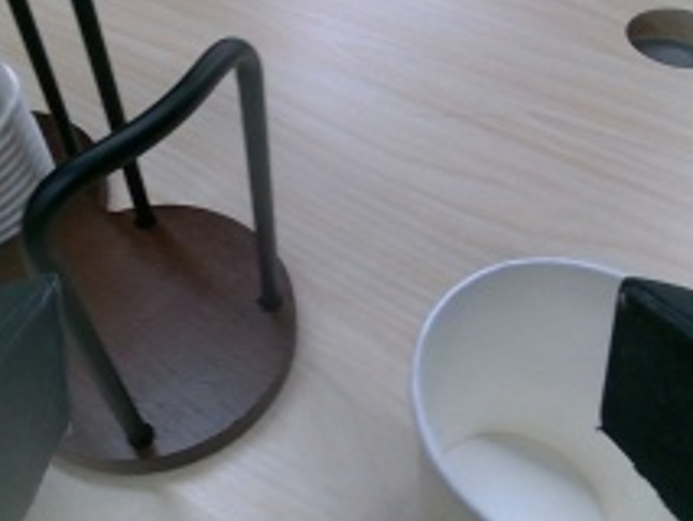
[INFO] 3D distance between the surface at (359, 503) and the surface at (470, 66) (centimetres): 21.9
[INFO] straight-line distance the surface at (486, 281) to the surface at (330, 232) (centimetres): 11.6
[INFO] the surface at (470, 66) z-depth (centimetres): 34.6
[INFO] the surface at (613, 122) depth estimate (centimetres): 32.1
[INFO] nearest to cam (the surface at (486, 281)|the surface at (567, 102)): surface at (486, 281)
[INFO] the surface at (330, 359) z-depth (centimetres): 24.5
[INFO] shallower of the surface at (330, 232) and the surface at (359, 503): surface at (359, 503)
